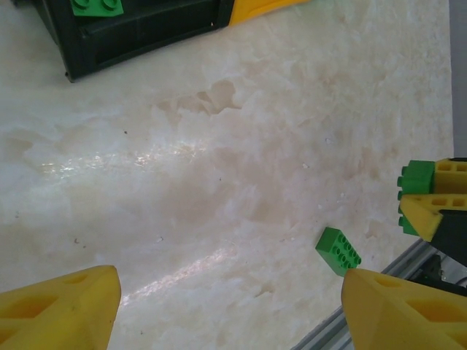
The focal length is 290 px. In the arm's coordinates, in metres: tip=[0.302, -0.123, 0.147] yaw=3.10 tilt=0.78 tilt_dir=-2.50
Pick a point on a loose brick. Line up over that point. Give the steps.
Loose brick: pixel (338, 250)
Where the gripper would land: (113, 226)
Error right in the picture ≈ 0.243 m
Error up in the picture ≈ -0.047 m
Picture right, in the arm's axes = (cos(yaw), sin(yaw)) = (cos(3.10), sin(3.10)) = (-0.999, 0.042)
Picture up, in the arm's axes = (-sin(yaw), cos(yaw)) = (-0.042, -0.999)
Move = error right × picture right + error up × picture up = 0.243 × (-0.999, 0.042) + (-0.047) × (-0.042, -0.999) = (-0.241, 0.057) m
Target = tip + move = (0.302, -0.123) + (-0.241, 0.057) = (0.061, -0.066) m
Distance to move = √((-0.241)² + 0.057²) = 0.248 m
Already lined up (within 0.02 m)? 0.248 ≥ 0.02, so no
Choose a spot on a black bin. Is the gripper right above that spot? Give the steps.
Black bin: pixel (139, 33)
Where the gripper would land: (113, 226)
Error right in the picture ≈ 0.000 m
Error up in the picture ≈ 0.118 m
Picture right, in the arm's axes = (cos(yaw), sin(yaw)) = (cos(3.10), sin(3.10)) = (-0.999, 0.042)
Picture up, in the arm's axes = (-sin(yaw), cos(yaw)) = (-0.042, -0.999)
Move = error right × picture right + error up × picture up = 0.000 × (-0.999, 0.042) + 0.118 × (-0.042, -0.999) = (-0.005, -0.118) m
Target = tip + move = (0.302, -0.123) + (-0.005, -0.118) = (0.297, -0.241) m
Distance to move = √((-0.005)² + (-0.118)²) = 0.118 m
Lined up (within 0.02 m)? 0.118 ≥ 0.02, so no
